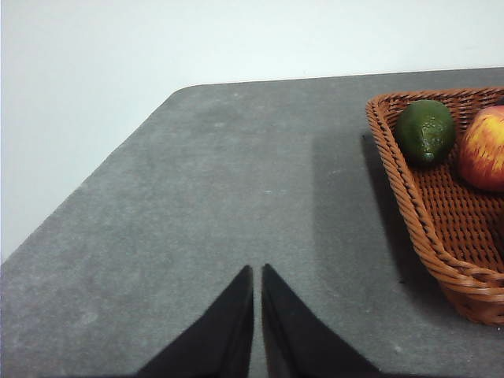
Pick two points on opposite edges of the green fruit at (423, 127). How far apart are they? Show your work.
Real size ≈ 6.8 cm
Edges: (413, 102), (438, 162)
Size in the image = √((438 - 413)² + (162 - 102)²) = 65 px
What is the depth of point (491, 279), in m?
0.18
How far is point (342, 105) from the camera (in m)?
0.58
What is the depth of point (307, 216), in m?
0.34
